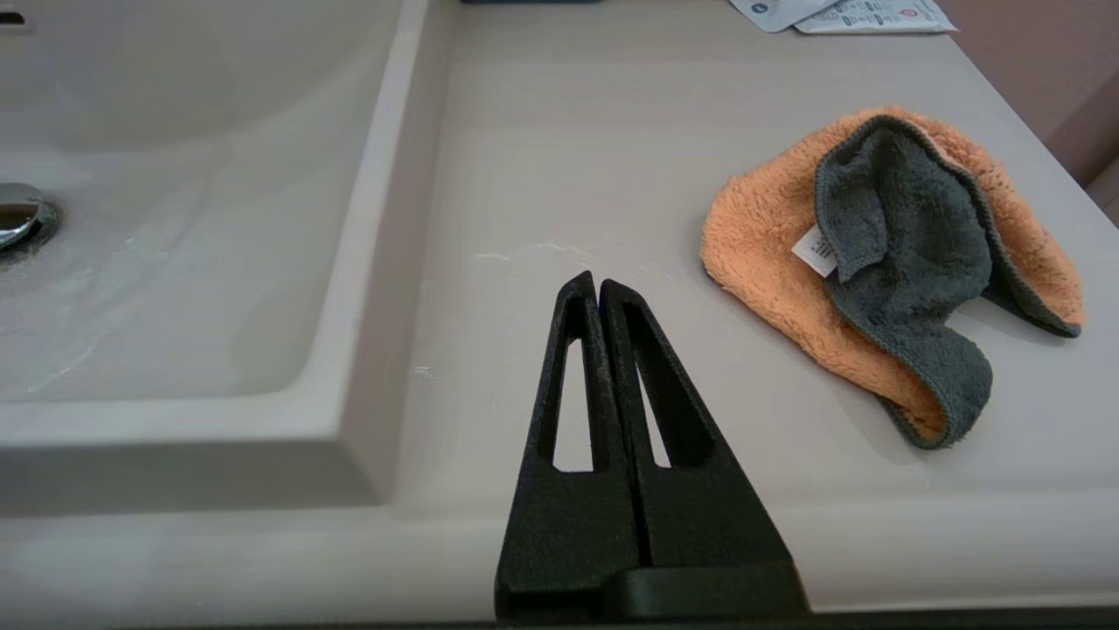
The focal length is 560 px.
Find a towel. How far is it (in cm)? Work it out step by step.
Pixel: (934, 233)
Edges: (817, 361), (988, 155)
Apparent size = √((988 − 817)² + (361 − 155)²) = 268 px
Physical size ≈ 12.2 cm
Depth = focal length × physical size ÷ apparent size = 560 × 12.2 ÷ 268 = 25.5 cm
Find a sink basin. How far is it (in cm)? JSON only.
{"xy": [199, 119], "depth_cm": 38.6}
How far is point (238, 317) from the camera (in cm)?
29.6
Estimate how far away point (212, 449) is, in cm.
18.0
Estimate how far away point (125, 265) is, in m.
0.34
